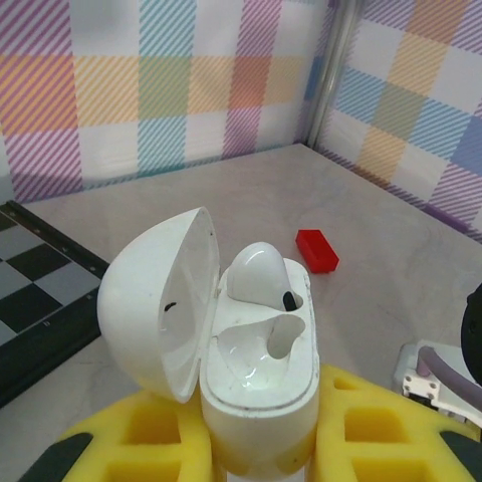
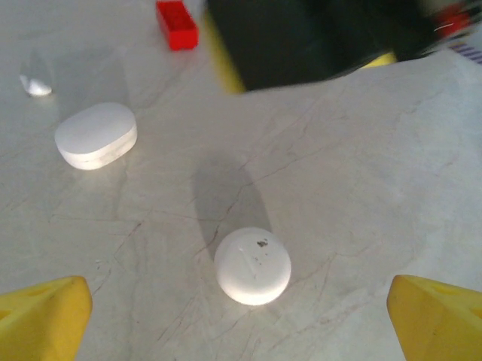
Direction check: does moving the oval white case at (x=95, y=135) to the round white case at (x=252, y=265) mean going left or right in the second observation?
right
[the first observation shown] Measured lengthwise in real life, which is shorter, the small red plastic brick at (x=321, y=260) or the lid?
the lid
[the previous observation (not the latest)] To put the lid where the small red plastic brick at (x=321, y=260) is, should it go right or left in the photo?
right
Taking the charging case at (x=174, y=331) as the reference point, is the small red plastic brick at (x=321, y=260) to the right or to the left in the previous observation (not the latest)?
right
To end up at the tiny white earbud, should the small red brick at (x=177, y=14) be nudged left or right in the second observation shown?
left
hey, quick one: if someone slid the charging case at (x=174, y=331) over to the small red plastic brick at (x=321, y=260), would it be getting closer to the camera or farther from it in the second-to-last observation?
farther
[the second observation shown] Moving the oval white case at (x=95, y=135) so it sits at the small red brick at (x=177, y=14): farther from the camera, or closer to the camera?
farther
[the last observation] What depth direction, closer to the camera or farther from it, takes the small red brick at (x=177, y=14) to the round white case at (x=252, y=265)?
closer
